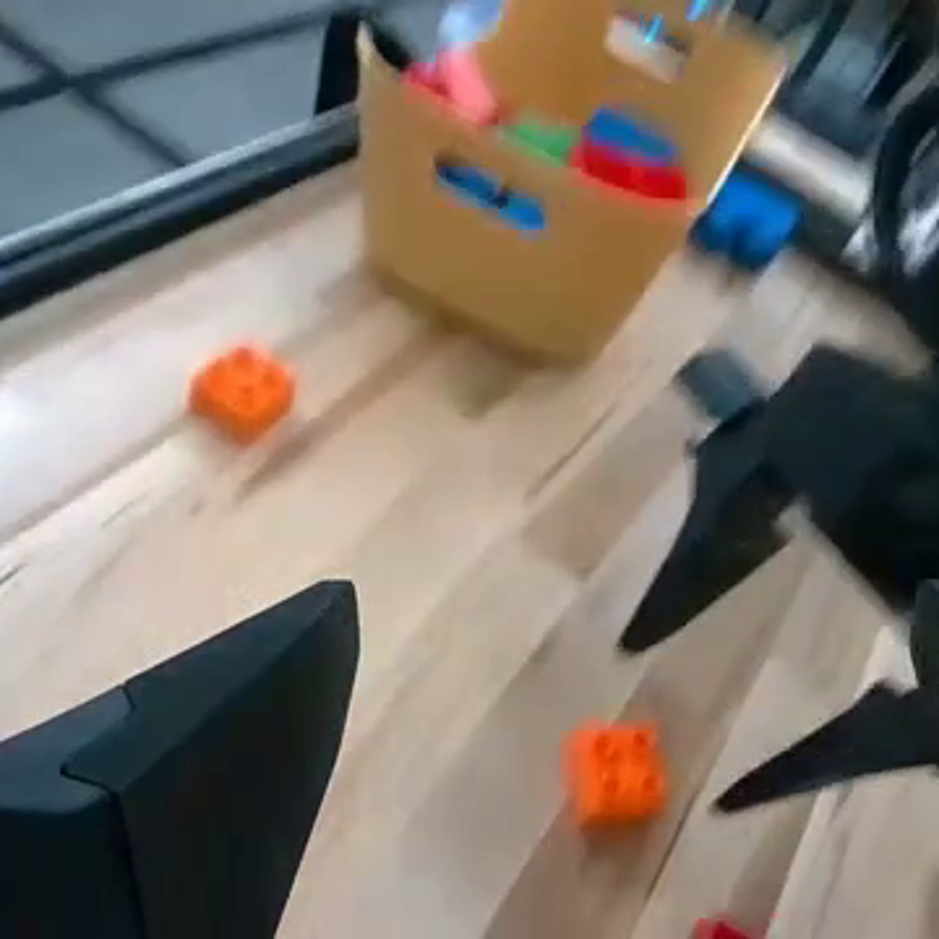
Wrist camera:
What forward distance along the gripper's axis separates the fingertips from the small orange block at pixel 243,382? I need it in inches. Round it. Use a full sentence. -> Along the tool axis, the small orange block at pixel 243,382 sits beyond the tool tip by 10 in.
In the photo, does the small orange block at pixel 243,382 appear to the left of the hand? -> yes
